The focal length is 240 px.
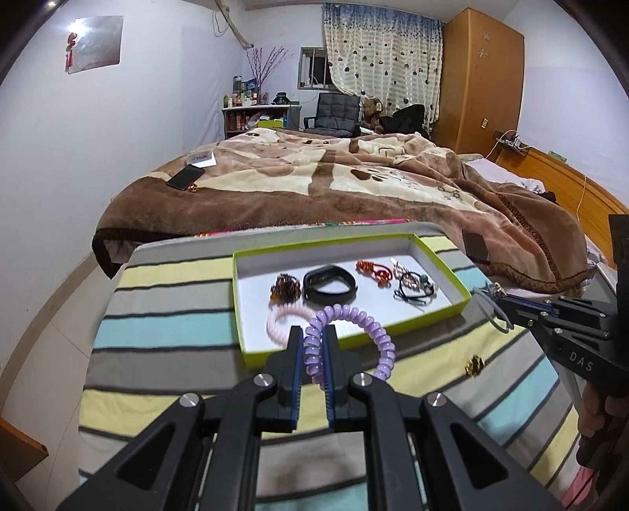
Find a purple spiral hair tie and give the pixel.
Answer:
(353, 320)

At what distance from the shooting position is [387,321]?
264mm

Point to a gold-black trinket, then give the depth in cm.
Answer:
(474,365), 20.9 cm

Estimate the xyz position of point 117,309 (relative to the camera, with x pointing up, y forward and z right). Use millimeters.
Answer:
(-53, 241, -256)

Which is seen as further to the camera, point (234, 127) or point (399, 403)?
point (234, 127)

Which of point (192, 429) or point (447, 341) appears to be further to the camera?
point (447, 341)

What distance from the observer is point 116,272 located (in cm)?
70.3

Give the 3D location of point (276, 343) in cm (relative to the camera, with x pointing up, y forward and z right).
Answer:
(-7.4, 23.6, -3.5)

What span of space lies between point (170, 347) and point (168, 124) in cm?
188.9

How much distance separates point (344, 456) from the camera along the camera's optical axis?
0.151 metres

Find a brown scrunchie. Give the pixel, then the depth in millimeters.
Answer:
(285,288), 271 millimeters

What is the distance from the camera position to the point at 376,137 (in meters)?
1.308

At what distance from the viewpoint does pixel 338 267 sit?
1.017ft

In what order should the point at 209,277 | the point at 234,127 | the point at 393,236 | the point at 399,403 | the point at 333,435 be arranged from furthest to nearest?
the point at 234,127
the point at 393,236
the point at 209,277
the point at 333,435
the point at 399,403

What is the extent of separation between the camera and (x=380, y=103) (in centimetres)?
193.6

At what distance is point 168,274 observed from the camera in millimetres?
304

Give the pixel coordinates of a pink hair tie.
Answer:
(281,320)

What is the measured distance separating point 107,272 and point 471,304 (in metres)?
1.086

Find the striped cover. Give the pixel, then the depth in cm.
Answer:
(164, 326), 23.5 cm

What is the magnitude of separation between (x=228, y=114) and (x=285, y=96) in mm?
630

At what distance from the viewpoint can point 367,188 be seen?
75.9 cm

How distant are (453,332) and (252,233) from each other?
1.085 ft

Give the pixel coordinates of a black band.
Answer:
(330, 283)
